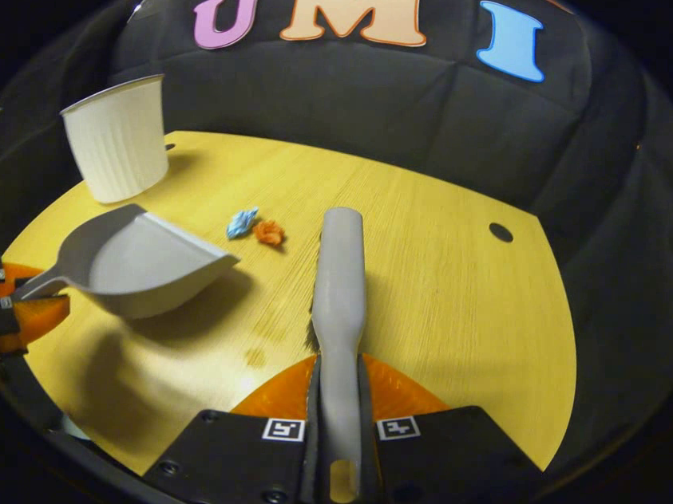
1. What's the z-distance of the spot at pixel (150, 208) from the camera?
Looks like 38.1 cm.
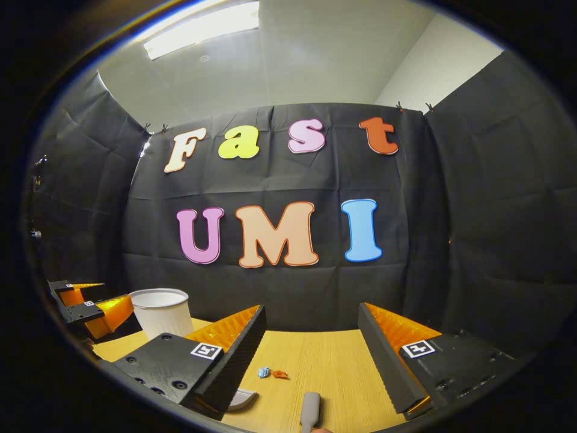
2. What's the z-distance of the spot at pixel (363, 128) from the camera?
Looks like 96.2 cm.
